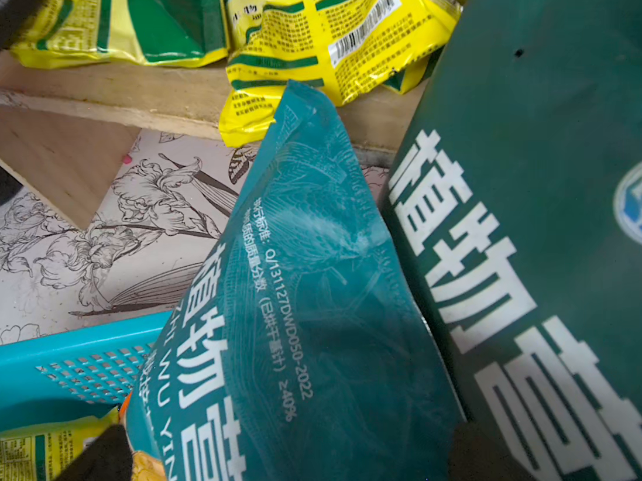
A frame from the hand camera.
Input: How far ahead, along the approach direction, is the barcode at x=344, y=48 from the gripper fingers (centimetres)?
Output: The axial distance from the jaws to the barcode at x=344, y=48 is 13.3 centimetres.
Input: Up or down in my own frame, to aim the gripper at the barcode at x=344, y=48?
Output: For pointing at the barcode at x=344, y=48, the required vertical shift in the end effector's frame is up.
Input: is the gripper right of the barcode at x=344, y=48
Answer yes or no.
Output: No.
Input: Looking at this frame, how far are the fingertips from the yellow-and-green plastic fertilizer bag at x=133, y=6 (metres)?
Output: The gap between the jaw tips and the yellow-and-green plastic fertilizer bag at x=133, y=6 is about 0.213 metres.
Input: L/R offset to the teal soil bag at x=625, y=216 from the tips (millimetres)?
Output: The left-right offset of the teal soil bag at x=625, y=216 with respect to the end effector is 75 millimetres to the right.
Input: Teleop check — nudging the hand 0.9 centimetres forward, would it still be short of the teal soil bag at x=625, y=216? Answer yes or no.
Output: Yes.
